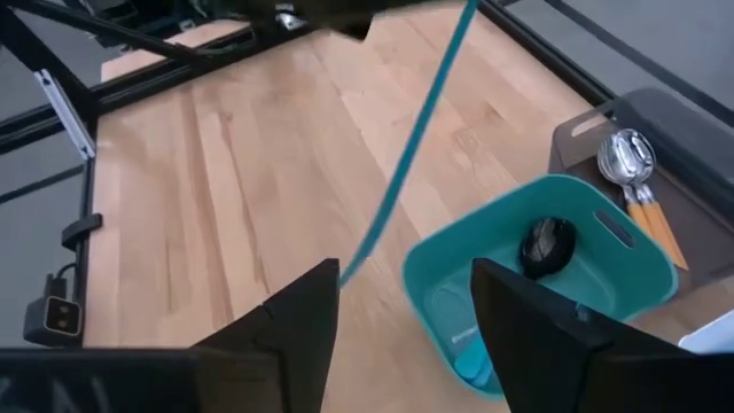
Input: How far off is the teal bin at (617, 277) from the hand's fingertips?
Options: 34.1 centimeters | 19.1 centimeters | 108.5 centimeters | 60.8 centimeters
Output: 34.1 centimeters
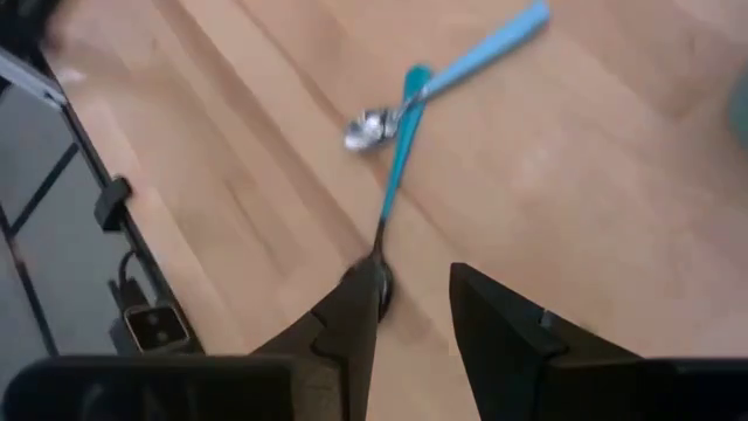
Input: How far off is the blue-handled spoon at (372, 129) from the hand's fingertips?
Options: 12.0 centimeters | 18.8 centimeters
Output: 18.8 centimeters
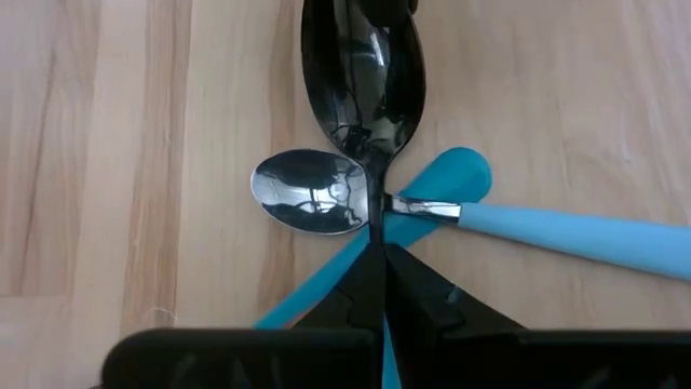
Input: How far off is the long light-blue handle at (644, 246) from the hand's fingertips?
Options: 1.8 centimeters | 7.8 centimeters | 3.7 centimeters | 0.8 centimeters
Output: 7.8 centimeters
